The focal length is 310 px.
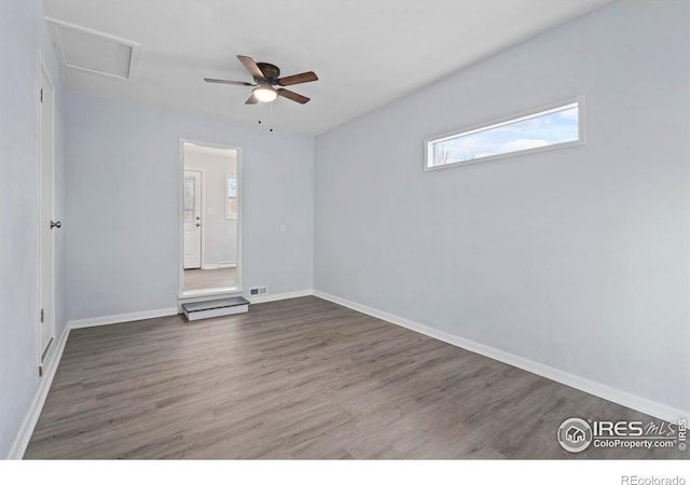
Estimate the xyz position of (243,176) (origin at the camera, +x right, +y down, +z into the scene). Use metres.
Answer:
(-1.56, -1.01, 4.75)

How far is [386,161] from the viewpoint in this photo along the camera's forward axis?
4.04 metres

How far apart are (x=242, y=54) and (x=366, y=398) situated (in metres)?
3.08

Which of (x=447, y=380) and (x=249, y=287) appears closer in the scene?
(x=447, y=380)

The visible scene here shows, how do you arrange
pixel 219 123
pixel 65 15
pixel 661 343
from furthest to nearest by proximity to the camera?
pixel 219 123, pixel 65 15, pixel 661 343

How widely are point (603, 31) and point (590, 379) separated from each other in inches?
97.6

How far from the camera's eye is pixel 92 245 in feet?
12.2

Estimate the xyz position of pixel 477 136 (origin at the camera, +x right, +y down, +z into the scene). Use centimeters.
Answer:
(129, -104, 304)

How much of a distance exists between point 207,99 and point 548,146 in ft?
12.1

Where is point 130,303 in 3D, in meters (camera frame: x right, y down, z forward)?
(-2.71, 0.77, 3.94)

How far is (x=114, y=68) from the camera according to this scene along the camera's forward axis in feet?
10.2

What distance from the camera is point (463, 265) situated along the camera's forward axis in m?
3.13

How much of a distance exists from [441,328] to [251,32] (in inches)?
129

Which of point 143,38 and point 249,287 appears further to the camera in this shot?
point 249,287

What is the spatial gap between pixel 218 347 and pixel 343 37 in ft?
9.97

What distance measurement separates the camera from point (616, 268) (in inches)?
84.4

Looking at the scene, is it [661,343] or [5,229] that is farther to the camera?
[661,343]

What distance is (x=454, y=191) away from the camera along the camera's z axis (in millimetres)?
3209

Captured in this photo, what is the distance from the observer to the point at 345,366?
8.74 feet

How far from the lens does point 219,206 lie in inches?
307

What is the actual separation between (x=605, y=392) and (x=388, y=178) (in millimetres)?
2918

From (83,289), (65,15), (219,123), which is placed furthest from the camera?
(219,123)

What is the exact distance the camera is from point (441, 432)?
1.81m
